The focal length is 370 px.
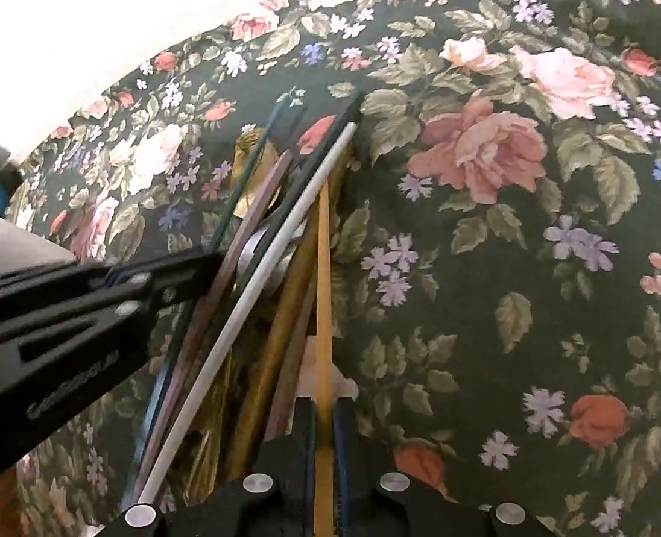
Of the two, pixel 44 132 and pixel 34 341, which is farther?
pixel 44 132

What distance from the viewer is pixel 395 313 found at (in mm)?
131

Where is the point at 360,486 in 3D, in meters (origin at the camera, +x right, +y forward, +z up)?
(0.007, 0.073, -0.048)

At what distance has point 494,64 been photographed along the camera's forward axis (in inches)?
6.40

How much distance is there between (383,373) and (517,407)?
0.048 m

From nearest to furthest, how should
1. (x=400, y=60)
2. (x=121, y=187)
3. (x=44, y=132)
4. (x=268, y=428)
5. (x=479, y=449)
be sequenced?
(x=479, y=449) → (x=268, y=428) → (x=400, y=60) → (x=121, y=187) → (x=44, y=132)

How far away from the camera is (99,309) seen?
102 mm

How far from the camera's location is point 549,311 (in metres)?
0.110

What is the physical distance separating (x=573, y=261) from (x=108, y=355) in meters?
0.152

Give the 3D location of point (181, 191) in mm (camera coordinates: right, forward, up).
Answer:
(-89, 211, 48)

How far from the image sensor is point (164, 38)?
0.260 meters

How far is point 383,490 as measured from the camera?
0.227ft

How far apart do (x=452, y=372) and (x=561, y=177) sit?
9.2 cm

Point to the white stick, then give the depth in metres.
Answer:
[255, 294], 0.136 metres

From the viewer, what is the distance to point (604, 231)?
0.373 feet

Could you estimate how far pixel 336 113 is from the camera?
0.184 m

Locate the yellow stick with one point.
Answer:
(324,305)

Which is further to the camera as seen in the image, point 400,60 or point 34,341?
point 400,60

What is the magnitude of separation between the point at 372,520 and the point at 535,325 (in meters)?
0.082
